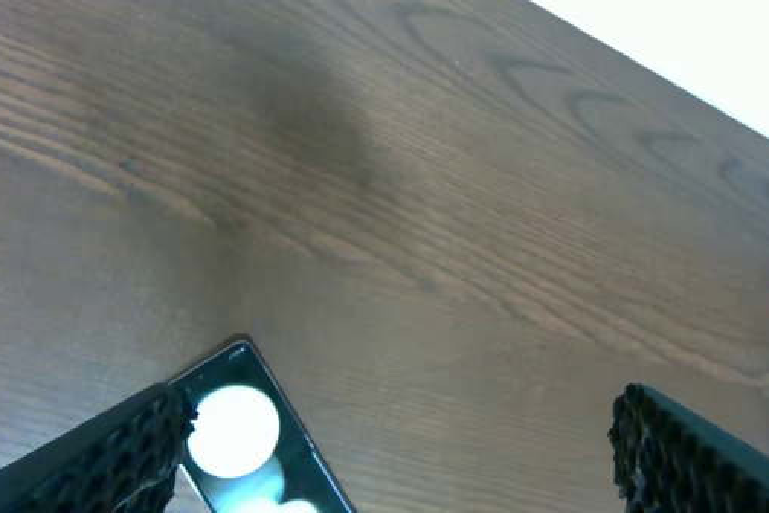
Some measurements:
Input: Vertically, in the tool's frame, how far is it from the tool tip's line to the phone @ <293, 484> in mm? Answer in JSON. Count down as positive.
Output: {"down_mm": 216}
Input: State whether the phone @ <293, 484> appears left or right of the gripper. Answer in JSON.
Output: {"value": "left"}
Input: what is distance of the phone @ <293, 484> to the camera
Measure in mm. Answer in JSON.
Output: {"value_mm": 324}
